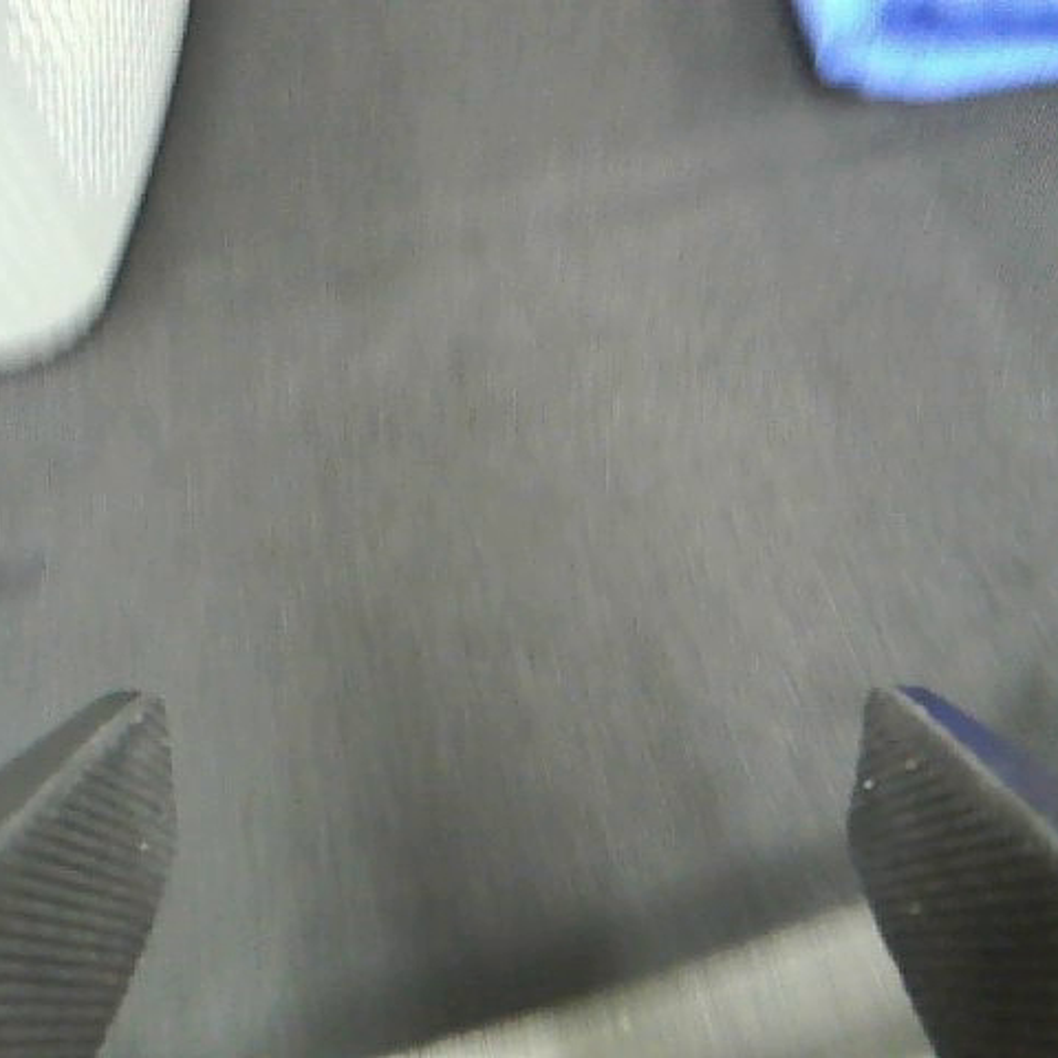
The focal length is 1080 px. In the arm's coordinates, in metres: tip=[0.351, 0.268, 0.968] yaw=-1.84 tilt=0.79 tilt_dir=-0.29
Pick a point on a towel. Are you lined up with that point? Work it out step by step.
Towel: pixel (887, 49)
Where the gripper would land if lowered vertically: (481, 904)
Gap right in the image ≈ 0.166 m
Gap up in the image ≈ 0.339 m
Image right, in the arm's axes = (cos(yaw), sin(yaw)) = (cos(-1.84), sin(-1.84)) = (-0.266, -0.964)
Image up, in the arm's axes = (-sin(yaw), cos(yaw)) = (0.964, -0.266)
Move = gap right × image right + gap up × image up = 0.166 × (-0.266, -0.964) + 0.339 × (0.964, -0.266) = (0.283, -0.250) m
New position = tip + move = (0.351, 0.268) + (0.283, -0.250) = (0.634, 0.018) m
Length of the move = √(0.283² + (-0.250)²) = 0.378 m
Lined up (within 0.02 m)? 0.378 ≥ 0.02, so no
